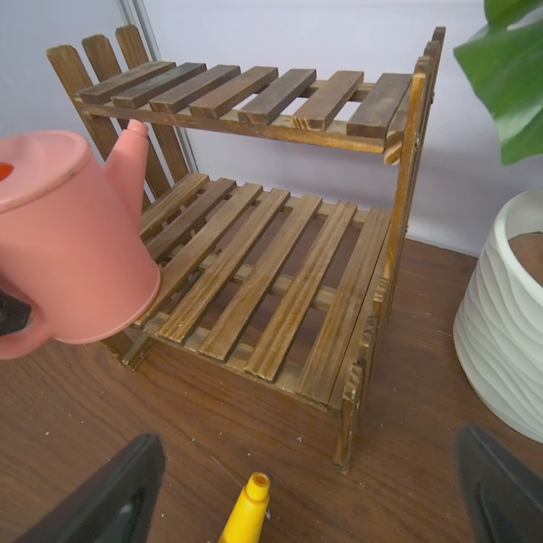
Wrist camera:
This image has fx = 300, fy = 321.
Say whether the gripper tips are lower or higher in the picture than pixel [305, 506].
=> Higher
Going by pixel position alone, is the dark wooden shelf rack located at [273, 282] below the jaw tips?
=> No
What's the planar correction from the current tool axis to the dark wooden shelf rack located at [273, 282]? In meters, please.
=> Left: 0.022 meters, down: 0.041 meters
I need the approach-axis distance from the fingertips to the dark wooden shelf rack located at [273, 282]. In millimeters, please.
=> 179 millimeters
